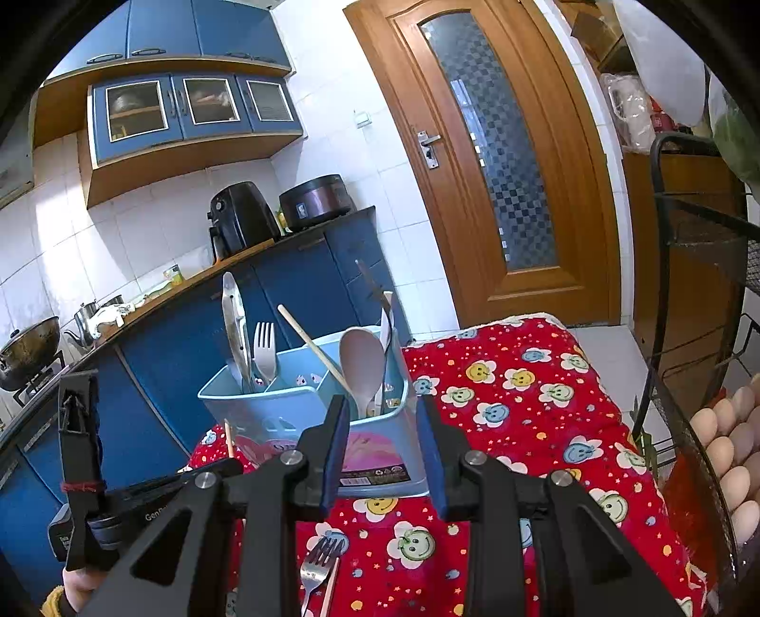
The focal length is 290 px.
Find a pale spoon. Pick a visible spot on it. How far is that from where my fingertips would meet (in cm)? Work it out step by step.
Where the fingertips would meet: pixel (383, 410), depth ≈ 12.9 cm
Pale spoon: pixel (361, 361), depth ≈ 17.3 cm
Forward = object depth - fingertip depth = 17.3 - 12.9 = 4.4 cm
Right of the fingertips ≈ -1.3 cm
Down from the fingertips ≈ -1.8 cm
Total distance = √(forward² + right² + down²) = √(4.4² + (-1.3)² + (-1.8)²) = 4.9 cm
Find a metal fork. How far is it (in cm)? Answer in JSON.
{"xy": [316, 560], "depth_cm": 17.6}
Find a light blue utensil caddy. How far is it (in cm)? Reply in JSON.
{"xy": [266, 413], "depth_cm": 20.3}
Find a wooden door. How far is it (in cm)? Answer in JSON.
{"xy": [499, 190], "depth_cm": 107.4}
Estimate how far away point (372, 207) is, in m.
1.358
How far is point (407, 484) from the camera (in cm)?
22.1
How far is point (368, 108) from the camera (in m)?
1.094
